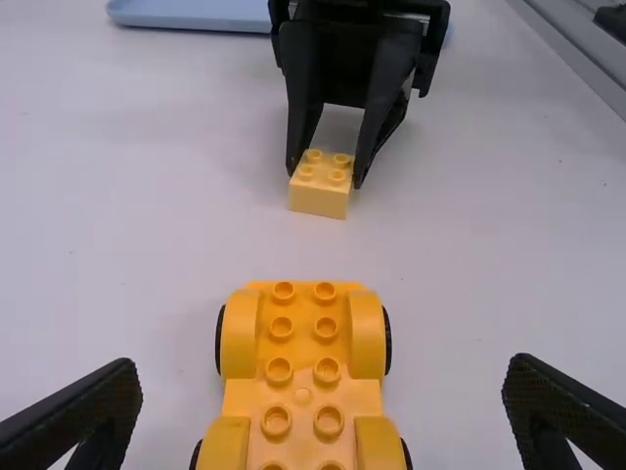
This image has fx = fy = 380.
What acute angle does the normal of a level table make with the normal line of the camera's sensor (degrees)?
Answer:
45 deg
